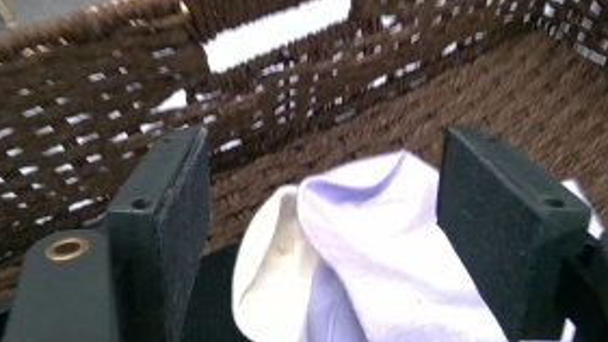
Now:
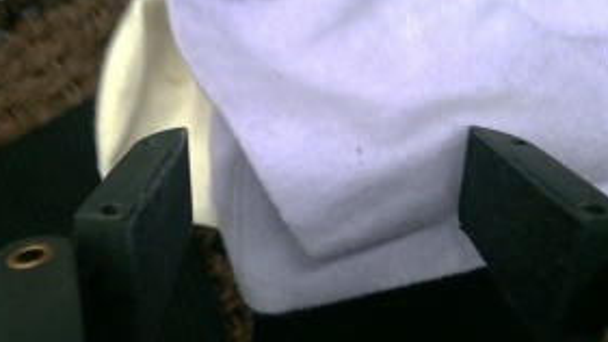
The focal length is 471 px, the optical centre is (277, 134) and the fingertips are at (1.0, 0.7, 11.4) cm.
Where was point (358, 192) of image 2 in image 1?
[417, 328]
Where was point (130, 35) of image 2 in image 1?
[270, 213]
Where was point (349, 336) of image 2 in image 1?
out of view
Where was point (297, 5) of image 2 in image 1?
[376, 215]
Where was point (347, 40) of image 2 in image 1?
[410, 243]
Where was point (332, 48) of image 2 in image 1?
[399, 245]
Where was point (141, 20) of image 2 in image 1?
[278, 205]
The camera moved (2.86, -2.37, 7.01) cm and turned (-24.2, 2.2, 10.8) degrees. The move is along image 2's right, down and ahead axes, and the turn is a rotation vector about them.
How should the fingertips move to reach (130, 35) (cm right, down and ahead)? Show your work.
Same point in image 1: (270, 213)
Lens distortion: small
Corrected for the turn = (270, 213) rotated by (24.2, -2.2, -10.8) degrees = (247, 13)
Disparity in x = 247 - 130 = 117 px
Pixels from centre = 247 - 277 = -30 px
Depth = (focal length × move right - pixels from centre × move ahead) / disparity = (471 × 2.86 - (-30) × 7.01) / 117 = (1347.06 - (-210.3)) / 117 = 1557.36 / 117 = 13.3 cm
Right of the camera = (x - centre x) × depth / focal length = (130 - 277) × 13.3 / 471 = -4.2 cm
Down from the camera = (y - centre y) × depth / focal length = (35 - 134) × 13.3 / 471 = -2.8 cm
From the fingertips = (right, down, depth) - fingertips = (-4.2, -2.8, 13.3) - (1.0, 0.7, 11.4) = (-5.2, -3.5, 1.9) cm
Would closing now pinch that exact spot? no
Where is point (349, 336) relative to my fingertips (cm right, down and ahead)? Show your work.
Same point in image 1: out of view, so can't triangulate
Depth ≈ 13.3 cm
Right of the camera = (x - centre x) × depth / focal length = (349 - 277) × 13.3 / 471 = 2.0 cm
Down from the camera = (y - centre y) × depth / focal length = (336 - 134) × 13.3 / 471 = 5.7 cm
From the fingertips = (right, down, depth) - fingertips = (2.0, 5.7, 13.3) - (1.0, 0.7, 11.4) = (1.0, 5.0, 1.9) cm
Would closing now pinch that exact spot? no
